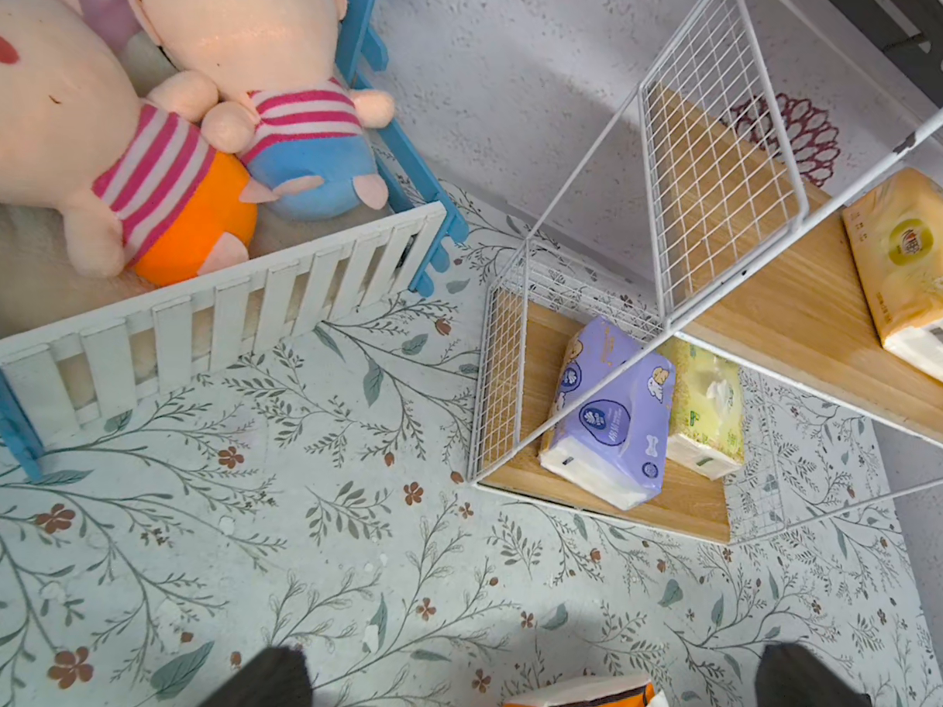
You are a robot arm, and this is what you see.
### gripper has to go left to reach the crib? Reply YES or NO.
YES

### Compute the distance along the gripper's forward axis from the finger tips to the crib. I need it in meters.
0.167

